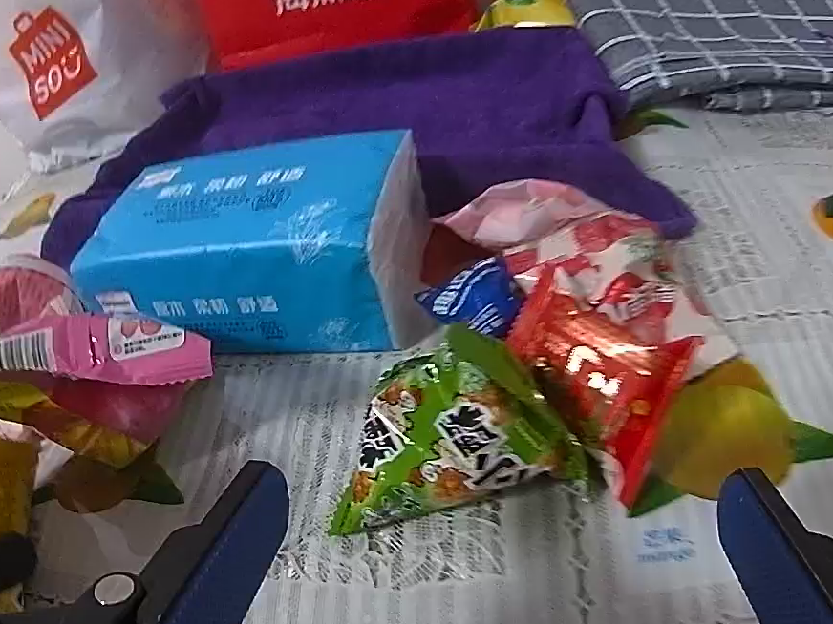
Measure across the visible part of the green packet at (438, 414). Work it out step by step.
Real size ≈ 4.8 cm
Opposite edges: (422, 349), (461, 506)
Size in the image = √((461 - 422)² + (506 - 349)²) = 162 px
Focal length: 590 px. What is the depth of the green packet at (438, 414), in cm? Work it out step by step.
Depth = focal length · real size / size in the image = 590 · 4.8 / 162 = 17.5 cm
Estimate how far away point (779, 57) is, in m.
0.357
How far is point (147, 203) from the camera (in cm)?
23.6
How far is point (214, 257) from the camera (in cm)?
20.9
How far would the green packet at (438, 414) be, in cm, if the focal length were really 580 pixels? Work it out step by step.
Depth = focal length · real size / size in the image = 580 · 4.8 / 162 = 17.2 cm
